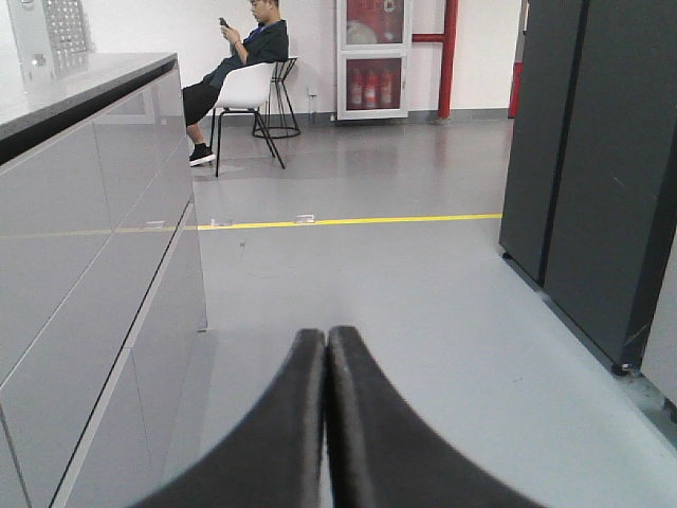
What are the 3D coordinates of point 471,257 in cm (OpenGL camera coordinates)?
(65.3, -12.3, -234.7)

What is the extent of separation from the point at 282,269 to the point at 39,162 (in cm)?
168.4

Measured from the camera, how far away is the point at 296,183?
342.7 cm

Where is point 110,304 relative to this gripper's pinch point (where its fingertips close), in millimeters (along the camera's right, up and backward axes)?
(-341, -87, -712)

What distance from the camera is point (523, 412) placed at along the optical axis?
1.441 m

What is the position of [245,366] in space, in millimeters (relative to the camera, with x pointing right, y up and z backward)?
(-249, -426, -1634)

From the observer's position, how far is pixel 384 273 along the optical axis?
7.290 ft

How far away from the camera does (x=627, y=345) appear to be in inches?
59.77

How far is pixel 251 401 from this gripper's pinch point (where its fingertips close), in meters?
1.455

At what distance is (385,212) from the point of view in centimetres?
290.9

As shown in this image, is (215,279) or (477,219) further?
(477,219)

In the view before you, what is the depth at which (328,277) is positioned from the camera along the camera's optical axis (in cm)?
218.4

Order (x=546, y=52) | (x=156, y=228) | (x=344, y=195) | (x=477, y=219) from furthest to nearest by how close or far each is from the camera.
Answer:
(x=344, y=195), (x=477, y=219), (x=546, y=52), (x=156, y=228)

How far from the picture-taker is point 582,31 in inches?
65.00

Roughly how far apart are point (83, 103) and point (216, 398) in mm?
1006

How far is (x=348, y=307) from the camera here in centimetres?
196.0

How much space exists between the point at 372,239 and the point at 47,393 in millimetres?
2033

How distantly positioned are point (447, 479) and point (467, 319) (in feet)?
6.245

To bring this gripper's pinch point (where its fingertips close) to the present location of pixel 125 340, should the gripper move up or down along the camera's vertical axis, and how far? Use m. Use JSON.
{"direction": "down", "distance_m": 0.163}

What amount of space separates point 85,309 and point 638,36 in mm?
1477

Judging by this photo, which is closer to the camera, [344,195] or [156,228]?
[156,228]

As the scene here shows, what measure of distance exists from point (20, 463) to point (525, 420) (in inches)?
49.04

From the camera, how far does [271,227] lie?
272.2 centimetres

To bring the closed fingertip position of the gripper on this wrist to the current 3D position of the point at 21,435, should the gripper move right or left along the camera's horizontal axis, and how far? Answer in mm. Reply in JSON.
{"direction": "left", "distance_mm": 312}

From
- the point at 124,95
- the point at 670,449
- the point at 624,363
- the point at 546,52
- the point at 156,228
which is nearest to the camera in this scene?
the point at 124,95

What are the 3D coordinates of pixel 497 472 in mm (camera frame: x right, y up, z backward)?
(409, -577, -1253)

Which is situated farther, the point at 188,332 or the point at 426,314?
the point at 426,314
